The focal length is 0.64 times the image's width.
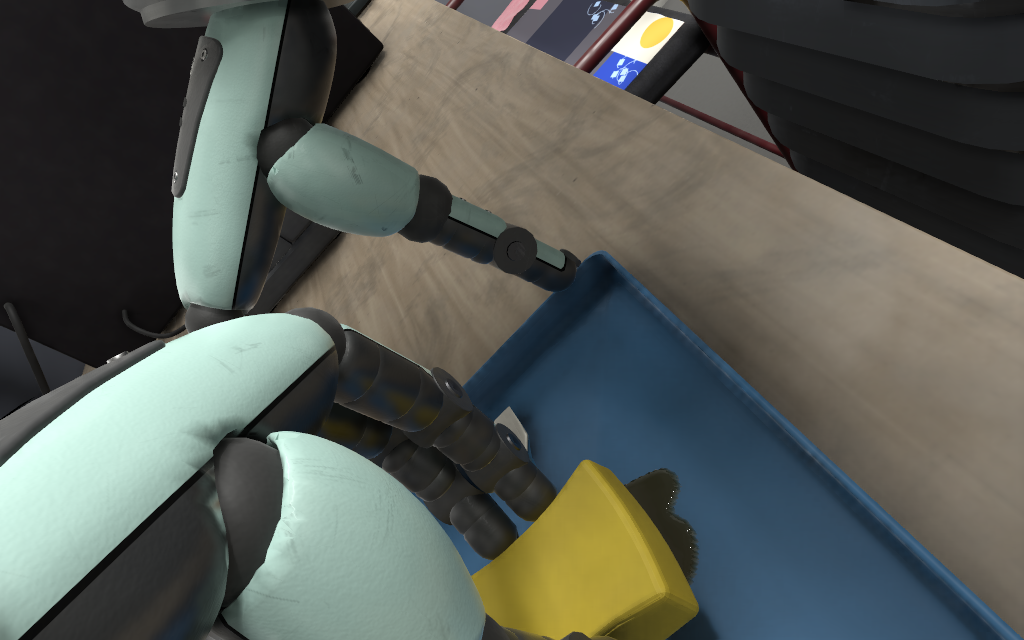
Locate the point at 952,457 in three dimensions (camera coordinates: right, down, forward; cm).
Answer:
(9.0, 2.8, 13.6)

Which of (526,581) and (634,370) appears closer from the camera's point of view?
(526,581)

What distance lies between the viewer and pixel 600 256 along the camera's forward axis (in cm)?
22.4

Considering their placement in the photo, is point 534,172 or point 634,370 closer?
point 634,370

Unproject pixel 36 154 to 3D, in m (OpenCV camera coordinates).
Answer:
(-0.360, -0.125, 0.505)

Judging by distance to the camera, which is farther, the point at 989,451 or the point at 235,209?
the point at 235,209

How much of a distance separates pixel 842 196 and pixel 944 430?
75 mm

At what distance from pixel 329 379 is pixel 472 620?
0.041m

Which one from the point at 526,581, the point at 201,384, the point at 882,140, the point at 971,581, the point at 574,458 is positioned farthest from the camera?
the point at 882,140

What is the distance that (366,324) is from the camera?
13.53 inches

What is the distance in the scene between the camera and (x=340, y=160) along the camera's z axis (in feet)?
0.541

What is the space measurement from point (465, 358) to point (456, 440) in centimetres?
12.0

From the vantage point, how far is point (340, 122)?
57.3cm

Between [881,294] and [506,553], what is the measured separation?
0.111m

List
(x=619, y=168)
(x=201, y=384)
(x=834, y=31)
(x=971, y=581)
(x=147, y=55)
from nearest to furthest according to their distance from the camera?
(x=201, y=384)
(x=971, y=581)
(x=619, y=168)
(x=834, y=31)
(x=147, y=55)

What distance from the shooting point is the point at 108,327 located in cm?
57.4

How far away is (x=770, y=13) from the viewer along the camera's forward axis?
0.334 m

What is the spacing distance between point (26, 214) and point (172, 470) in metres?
0.575

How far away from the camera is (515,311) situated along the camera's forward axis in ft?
0.861

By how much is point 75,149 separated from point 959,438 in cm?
59.2

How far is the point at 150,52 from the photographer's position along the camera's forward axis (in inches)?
20.12

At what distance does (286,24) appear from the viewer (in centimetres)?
16.0

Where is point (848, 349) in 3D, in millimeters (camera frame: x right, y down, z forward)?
(82, 7, 163)
